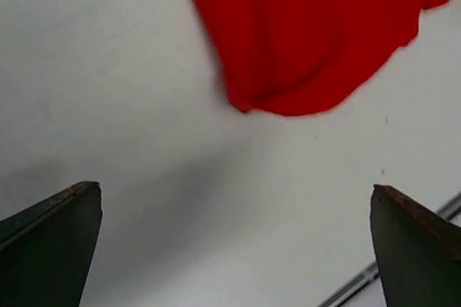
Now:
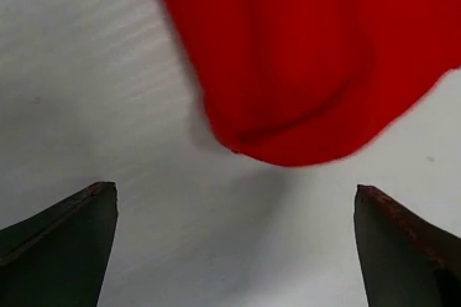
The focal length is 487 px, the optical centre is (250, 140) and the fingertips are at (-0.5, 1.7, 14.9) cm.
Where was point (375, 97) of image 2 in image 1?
[345, 71]
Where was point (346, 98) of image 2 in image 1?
[325, 72]
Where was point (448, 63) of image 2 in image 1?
[397, 42]
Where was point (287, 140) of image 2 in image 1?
[284, 100]
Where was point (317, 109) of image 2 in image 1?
[304, 81]
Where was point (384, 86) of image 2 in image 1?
[352, 63]
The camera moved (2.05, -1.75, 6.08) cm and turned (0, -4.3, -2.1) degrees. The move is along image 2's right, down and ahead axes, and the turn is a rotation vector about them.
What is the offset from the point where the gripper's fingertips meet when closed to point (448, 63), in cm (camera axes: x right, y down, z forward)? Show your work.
Same point in image 1: (397, 42)
Lens distortion: small, but the shift is too small to rely on once the turn is undone
Depth by eye ≈ 19.4 cm
Right of the camera = (x - centre x) · depth / focal length = (448 - 250) · 19.4 / 487 = 7.9 cm
Down from the camera = (y - centre y) · depth / focal length = (63 - 140) · 19.4 / 487 = -3.1 cm
Offset = (right, down, depth) - fingertips = (7.9, -3.1, 19.4) - (-0.5, 1.7, 14.9) = (8.4, -4.8, 4.5) cm
Between the fingers? no
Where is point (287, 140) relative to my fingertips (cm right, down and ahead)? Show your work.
Same point in image 1: (284, 100)
Lens distortion: small
With the camera's turn undone = (284, 100) rotated by (0, 4.3, 2.1) degrees = (322, 102)
Parallax in y = 102 - 140 = -38 px
Pixels from centre = 102 - 140 = -38 px
Depth = (focal length · move down - pixels from centre · move ahead) / parallax = (487 · (-1.75) - (-38) · 6.08) / (-38) = (-852.25 - (-231.04)) / (-38) = -621.21 / (-38) = 16.3 cm
Right of the camera = (x - centre x) · depth / focal length = (287 - 250) · 16.3 / 487 = 1.2 cm
Down from the camera = (y - centre y) · depth / focal length = (140 - 140) · 16.3 / 487 = 0.0 cm
Offset = (right, down, depth) - fingertips = (1.2, 0.0, 16.3) - (-0.5, 1.7, 14.9) = (1.7, -1.7, 1.4) cm
Between the fingers? no
